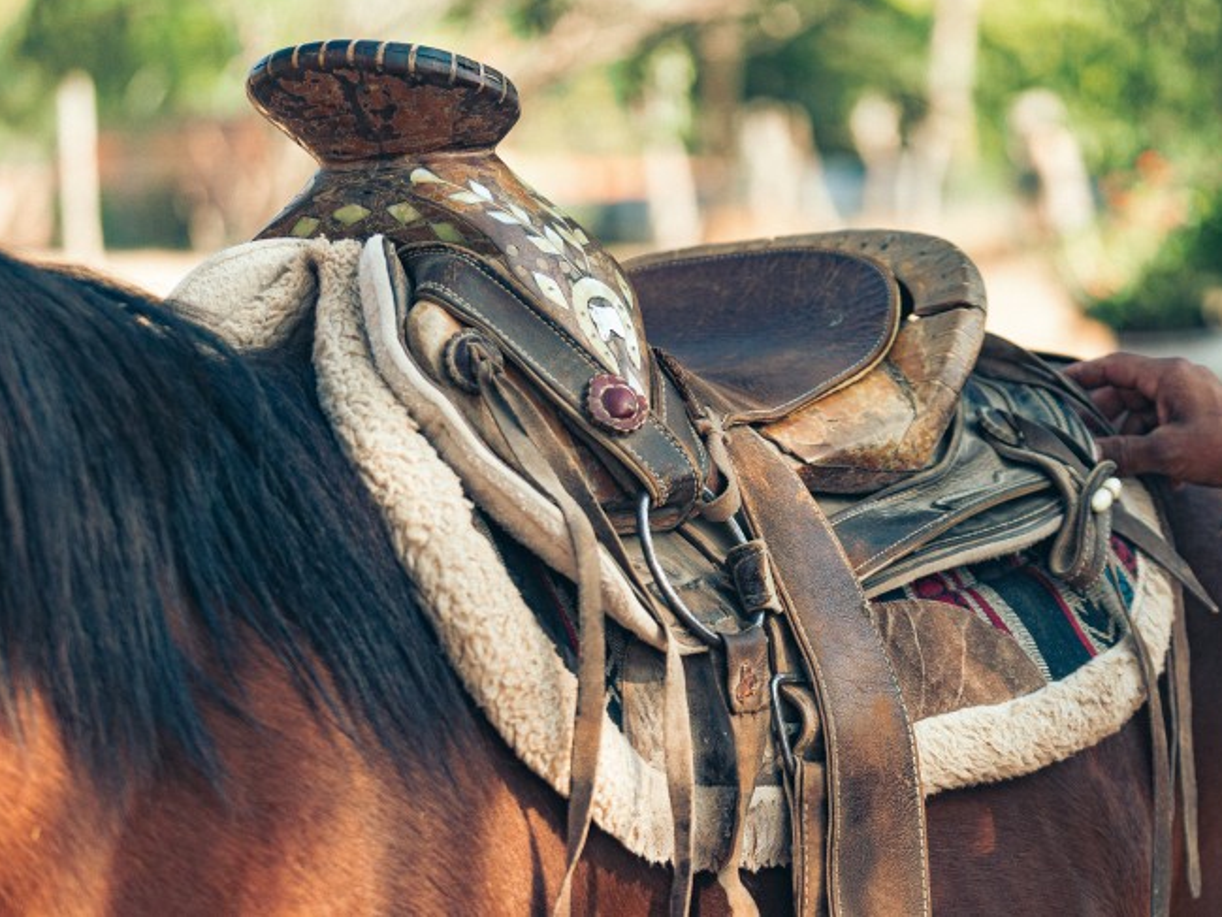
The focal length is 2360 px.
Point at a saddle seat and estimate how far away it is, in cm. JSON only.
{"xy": [821, 343], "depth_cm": 179.8}
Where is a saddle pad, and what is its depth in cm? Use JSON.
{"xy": [511, 624], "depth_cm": 136.7}
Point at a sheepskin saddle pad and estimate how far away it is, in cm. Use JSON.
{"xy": [867, 445], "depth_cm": 168.5}
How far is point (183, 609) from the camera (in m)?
1.302
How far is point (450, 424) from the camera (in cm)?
140.3
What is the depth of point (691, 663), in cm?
146.3
